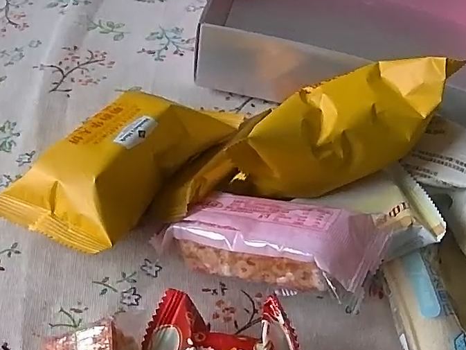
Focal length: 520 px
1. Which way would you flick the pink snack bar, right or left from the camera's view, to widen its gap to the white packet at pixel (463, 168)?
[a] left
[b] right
[a]
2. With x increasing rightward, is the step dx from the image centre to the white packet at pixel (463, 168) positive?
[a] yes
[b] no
[a]
